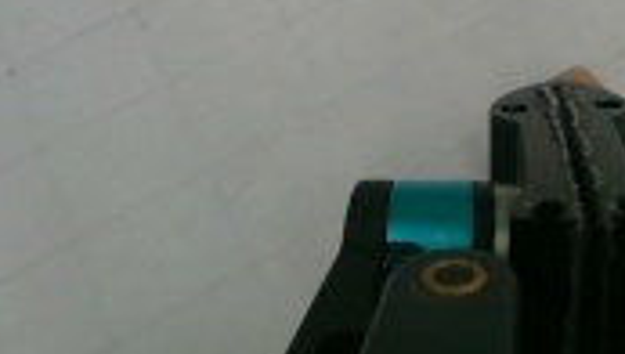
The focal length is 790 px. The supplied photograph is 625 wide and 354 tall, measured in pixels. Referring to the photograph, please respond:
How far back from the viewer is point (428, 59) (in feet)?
0.450

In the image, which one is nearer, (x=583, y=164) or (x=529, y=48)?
(x=583, y=164)

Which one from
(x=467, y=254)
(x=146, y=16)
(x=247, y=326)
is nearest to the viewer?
(x=467, y=254)

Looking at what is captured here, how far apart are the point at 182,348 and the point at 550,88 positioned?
6.8 cm

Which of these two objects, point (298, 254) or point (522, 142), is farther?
point (298, 254)

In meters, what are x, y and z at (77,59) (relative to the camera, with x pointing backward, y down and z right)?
(-0.155, -0.022, -0.042)

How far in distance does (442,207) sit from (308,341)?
0.020 meters

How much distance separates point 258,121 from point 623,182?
7.7cm

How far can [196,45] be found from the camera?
0.151m

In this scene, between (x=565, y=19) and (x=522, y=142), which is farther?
(x=565, y=19)

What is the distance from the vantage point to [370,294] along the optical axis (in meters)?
0.078

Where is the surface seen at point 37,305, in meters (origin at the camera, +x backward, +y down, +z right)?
(-0.136, 0.020, -0.042)

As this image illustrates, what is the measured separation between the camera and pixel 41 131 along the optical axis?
5.92 inches

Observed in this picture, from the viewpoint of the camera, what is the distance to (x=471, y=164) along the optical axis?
0.416 ft

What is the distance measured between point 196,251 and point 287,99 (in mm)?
30

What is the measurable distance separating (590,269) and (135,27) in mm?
108

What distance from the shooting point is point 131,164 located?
143 millimetres

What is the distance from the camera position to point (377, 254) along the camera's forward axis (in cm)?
8.2

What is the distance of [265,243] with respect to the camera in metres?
0.131

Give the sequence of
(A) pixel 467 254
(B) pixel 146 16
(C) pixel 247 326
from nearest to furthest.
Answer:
1. (A) pixel 467 254
2. (C) pixel 247 326
3. (B) pixel 146 16

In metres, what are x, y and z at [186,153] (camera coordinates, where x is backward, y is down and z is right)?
(-0.141, -0.004, -0.021)

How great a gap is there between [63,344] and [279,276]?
0.035 m

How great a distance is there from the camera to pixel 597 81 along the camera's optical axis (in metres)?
0.127
